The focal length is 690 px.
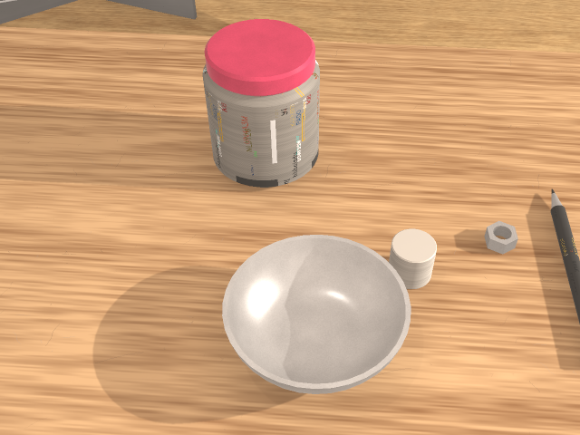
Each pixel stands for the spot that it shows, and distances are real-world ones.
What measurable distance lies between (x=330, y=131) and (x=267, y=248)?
164mm

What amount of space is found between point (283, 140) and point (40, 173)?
19.2 cm

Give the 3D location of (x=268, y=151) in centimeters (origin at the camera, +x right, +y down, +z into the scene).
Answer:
(-1.5, -4.6, 48.0)

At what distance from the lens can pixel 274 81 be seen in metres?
0.442

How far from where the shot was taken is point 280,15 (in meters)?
2.057

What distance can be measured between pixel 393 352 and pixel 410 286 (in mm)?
78

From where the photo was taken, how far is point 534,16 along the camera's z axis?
2.041 meters

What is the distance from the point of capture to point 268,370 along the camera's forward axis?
1.284 ft

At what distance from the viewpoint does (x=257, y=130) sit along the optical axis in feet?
1.527

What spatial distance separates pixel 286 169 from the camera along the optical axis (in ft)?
1.629

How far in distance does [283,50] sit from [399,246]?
0.153m

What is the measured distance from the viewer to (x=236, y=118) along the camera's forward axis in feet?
1.517

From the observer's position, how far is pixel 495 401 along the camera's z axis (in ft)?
1.274

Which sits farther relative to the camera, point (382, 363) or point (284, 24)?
point (284, 24)

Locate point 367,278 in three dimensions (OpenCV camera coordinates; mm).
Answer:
(49, 38, 429)

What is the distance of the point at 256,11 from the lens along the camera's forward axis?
2076 mm

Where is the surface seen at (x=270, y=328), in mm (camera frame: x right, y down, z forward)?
(-12, 68, 422)

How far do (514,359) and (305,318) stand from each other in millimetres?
128

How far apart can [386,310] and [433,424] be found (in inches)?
2.83
